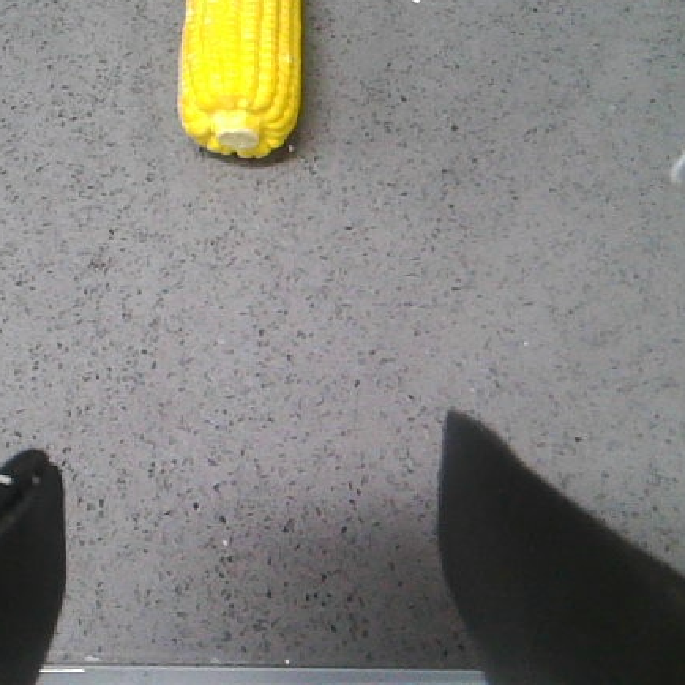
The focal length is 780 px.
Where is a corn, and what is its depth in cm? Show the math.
Pixel: (240, 57)
Opposite edges: (182, 42), (300, 42)
Span in the image = 300 - 182 = 118 px
Actual span ≈ 4.9 cm
Depth = focal length * actual span / span in the image = 780 * 4.9 / 118 = 32.4 cm
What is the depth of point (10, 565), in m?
0.09
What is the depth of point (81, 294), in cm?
30.7
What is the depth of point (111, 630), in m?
0.25
